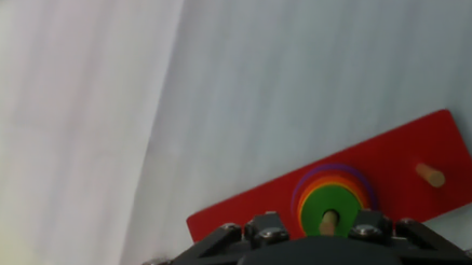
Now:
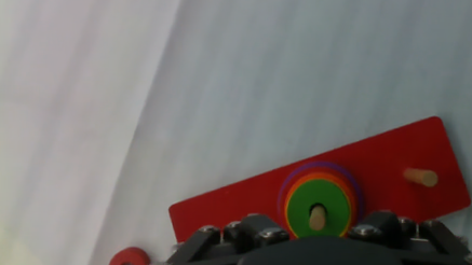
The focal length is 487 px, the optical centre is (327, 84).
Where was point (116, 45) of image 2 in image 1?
[122, 62]
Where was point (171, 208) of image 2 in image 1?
[188, 219]
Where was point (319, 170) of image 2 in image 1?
[328, 174]
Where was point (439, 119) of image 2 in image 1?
[448, 111]
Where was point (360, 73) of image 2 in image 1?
[365, 71]
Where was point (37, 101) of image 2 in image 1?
[52, 123]
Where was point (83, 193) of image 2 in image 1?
[104, 208]
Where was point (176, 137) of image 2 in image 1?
[188, 148]
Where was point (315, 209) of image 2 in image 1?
[326, 214]
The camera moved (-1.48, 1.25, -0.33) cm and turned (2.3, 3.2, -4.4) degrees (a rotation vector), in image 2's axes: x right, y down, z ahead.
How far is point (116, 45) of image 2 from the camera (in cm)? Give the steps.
In image 1: (122, 62)
Lens distortion: small
Corrected for the turn = (122, 62) rotated by (-2.3, -3.2, 4.4) degrees = (91, 64)
Shift in x = 91 - 116 = -25 px
Pixels from centre = 91 - 327 = -236 px
Depth = (focal length * move right - pixels from centre * move ahead) / shift = (487 * (-1.48) - (-236) * (-0.33)) / (-25) = (-720.76 - 77.88) / (-25) = -798.64 / (-25) = 31.9 cm
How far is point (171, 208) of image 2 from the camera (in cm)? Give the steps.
In image 1: (188, 219)
Lens distortion: small
Corrected for the turn = (188, 219) rotated by (-2.3, -3.2, 4.4) degrees = (145, 230)
Shift in x = 145 - 171 = -26 px
Pixels from centre = 145 - 327 = -182 px
Depth = (focal length * move right - pixels from centre * move ahead) / shift = (487 * (-1.48) - (-182) * (-0.33)) / (-26) = (-720.76 - 60.06) / (-26) = -780.82 / (-26) = 30.0 cm
